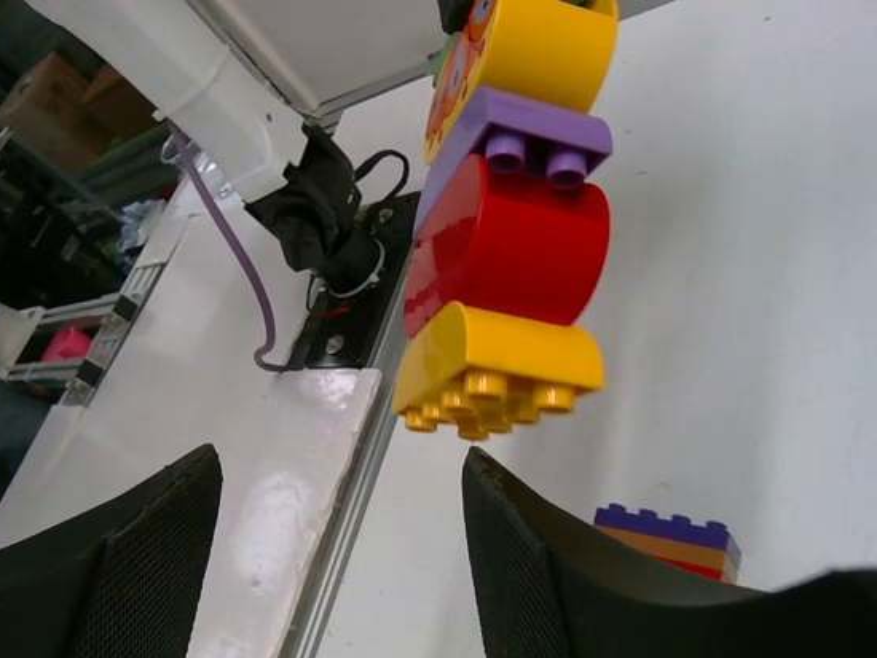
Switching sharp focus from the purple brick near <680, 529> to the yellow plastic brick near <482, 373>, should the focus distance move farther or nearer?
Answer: Nearer
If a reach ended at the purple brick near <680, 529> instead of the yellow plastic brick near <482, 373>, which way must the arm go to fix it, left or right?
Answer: Left
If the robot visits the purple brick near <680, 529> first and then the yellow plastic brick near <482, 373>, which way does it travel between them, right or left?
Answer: Left
